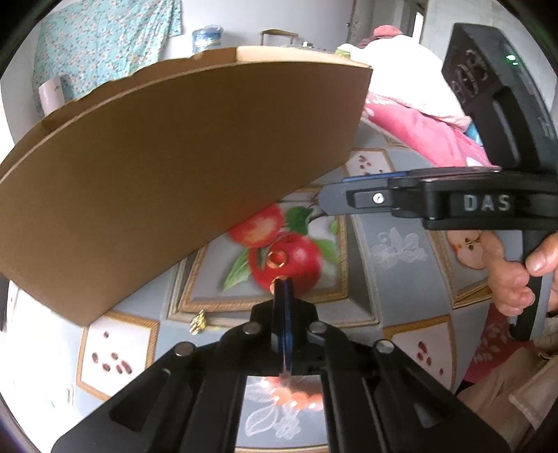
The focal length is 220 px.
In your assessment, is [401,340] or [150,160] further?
[401,340]

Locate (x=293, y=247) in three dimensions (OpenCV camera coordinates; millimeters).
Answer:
(10, 9, 151)

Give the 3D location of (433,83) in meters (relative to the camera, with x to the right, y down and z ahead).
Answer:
(0.391, -0.386, 0.328)

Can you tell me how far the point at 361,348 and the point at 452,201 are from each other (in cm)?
6.6

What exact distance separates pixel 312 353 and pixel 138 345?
10.5cm

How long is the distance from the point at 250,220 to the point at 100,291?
0.12m

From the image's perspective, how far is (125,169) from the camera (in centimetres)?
6.9

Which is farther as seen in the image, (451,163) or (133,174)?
(451,163)

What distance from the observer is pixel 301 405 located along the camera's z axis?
8.4 centimetres

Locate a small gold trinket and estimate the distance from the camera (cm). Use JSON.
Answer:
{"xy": [198, 322], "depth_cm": 11.3}

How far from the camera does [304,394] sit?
3.47 inches

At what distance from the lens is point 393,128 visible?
0.29m

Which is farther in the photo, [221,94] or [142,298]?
[142,298]

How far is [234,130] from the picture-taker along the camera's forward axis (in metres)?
0.10

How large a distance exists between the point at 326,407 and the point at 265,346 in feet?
0.11

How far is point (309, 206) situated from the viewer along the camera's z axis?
176mm

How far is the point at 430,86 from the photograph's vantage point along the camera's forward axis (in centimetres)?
33.4

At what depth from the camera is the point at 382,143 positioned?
0.24m

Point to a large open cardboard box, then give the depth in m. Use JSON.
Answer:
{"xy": [156, 167], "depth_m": 0.080}
